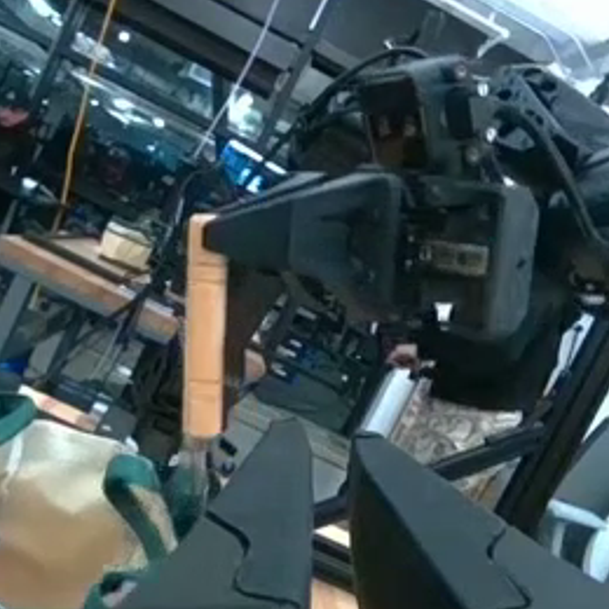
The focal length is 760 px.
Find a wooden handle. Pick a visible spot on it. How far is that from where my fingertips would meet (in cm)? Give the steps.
Where the fingertips would meet: pixel (347, 470), depth ≈ 11.0 cm
Wooden handle: pixel (207, 263), depth ≈ 30.1 cm
Ahead = object depth - fingertip depth = 30.1 - 11.0 = 19.1 cm
Right of the fingertips ≈ -3.8 cm
Down from the fingertips ≈ -4.9 cm
Distance = sqrt(ahead^2 + right^2 + down^2) = sqrt(19.1^2 + (-3.8)^2 + (-4.9)^2) = 20.1 cm
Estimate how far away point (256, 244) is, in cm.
30.0
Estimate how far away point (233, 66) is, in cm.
413.1
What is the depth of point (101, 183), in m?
4.048
